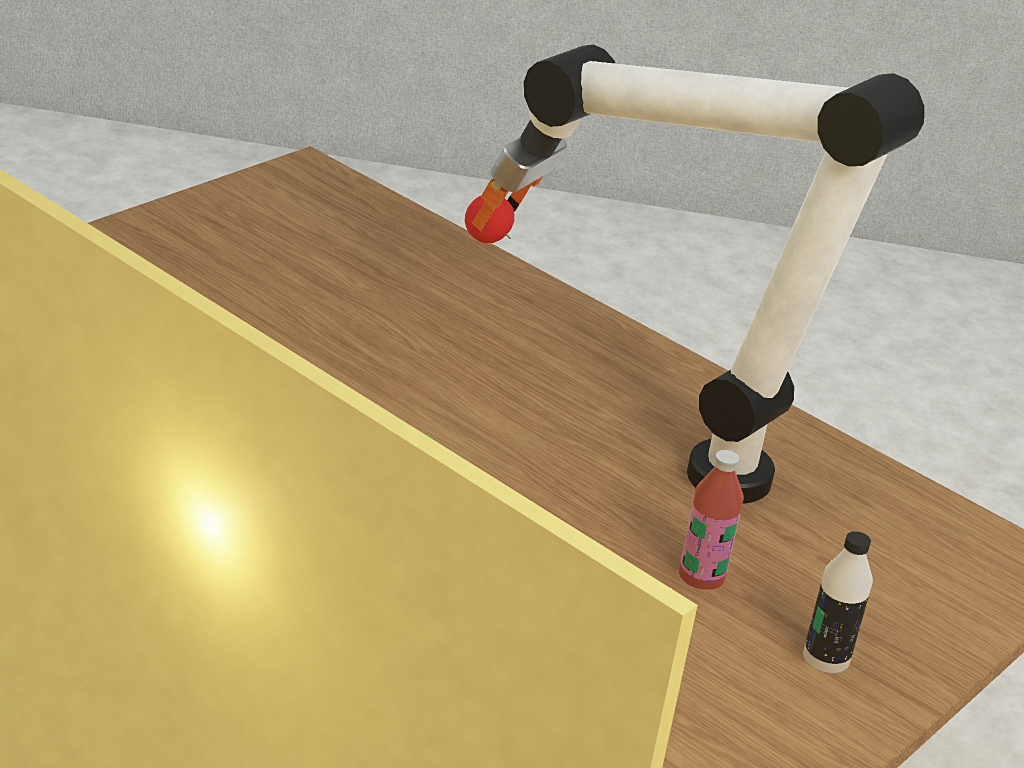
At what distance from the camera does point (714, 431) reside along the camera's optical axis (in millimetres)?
2547

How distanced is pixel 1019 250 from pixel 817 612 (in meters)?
2.64

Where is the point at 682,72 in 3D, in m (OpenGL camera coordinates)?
(0.225, 0.411, -2.422)

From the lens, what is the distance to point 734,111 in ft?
7.70

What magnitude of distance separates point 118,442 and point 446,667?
0.49 m

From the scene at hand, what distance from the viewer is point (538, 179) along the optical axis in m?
2.73

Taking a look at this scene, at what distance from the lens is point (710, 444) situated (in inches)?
102.60

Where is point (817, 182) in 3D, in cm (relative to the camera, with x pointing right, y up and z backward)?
(38.5, 25.4, -231.4)

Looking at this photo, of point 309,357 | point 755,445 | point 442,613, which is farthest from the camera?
point 309,357

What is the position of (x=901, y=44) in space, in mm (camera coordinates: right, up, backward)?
(940, 819, -4427)

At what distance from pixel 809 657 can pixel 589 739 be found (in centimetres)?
74.1

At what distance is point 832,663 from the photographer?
2292 millimetres

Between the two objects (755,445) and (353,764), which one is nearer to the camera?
(353,764)

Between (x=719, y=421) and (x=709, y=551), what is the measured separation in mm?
230

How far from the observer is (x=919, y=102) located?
88.95 inches

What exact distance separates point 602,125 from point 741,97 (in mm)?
2311

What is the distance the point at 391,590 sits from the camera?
175.4cm

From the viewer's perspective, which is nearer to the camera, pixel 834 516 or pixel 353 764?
pixel 353 764

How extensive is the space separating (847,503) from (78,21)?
9.191ft

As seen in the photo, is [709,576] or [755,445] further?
[755,445]

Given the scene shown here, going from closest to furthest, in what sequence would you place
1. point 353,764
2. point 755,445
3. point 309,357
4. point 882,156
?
1. point 353,764
2. point 882,156
3. point 755,445
4. point 309,357

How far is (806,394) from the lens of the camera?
13.273 feet

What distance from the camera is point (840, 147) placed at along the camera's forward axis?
2.25 meters
